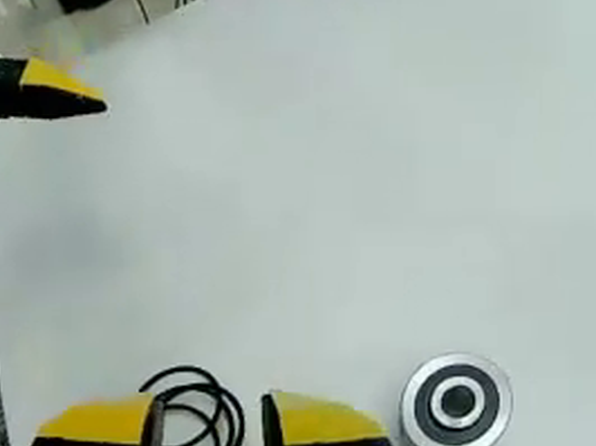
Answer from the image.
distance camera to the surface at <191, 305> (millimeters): 231
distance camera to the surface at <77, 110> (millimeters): 217
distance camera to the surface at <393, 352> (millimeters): 193
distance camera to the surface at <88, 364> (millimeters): 216
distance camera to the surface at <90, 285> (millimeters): 252
